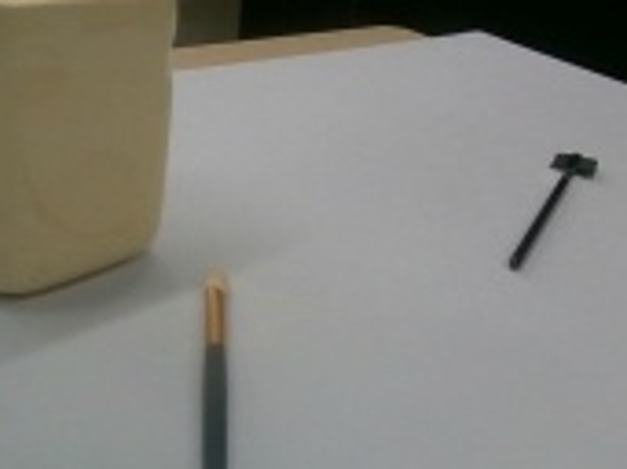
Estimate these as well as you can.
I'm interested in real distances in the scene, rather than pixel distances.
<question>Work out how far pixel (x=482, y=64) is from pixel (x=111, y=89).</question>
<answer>Approx. 460 mm.</answer>
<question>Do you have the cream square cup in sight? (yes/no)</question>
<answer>Yes.</answer>
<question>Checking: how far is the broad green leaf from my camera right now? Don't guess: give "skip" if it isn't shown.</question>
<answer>skip</answer>
